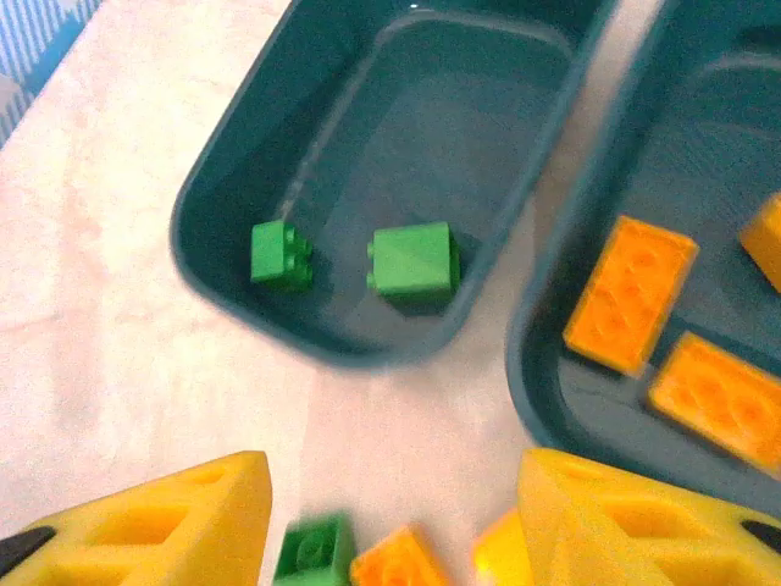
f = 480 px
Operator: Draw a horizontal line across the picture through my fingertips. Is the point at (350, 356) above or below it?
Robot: above
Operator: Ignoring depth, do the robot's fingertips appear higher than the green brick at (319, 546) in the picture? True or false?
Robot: true
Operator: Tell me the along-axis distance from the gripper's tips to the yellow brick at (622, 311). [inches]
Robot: approximately 4.6 in
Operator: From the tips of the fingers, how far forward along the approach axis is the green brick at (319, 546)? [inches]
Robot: approximately 3.4 in
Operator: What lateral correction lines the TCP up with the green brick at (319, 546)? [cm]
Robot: 3.4 cm left
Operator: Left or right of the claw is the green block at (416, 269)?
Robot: right
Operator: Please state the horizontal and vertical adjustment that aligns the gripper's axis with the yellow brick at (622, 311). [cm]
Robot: 10.2 cm right, 2.6 cm down
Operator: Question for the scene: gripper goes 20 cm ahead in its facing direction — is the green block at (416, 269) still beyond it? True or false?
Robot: false
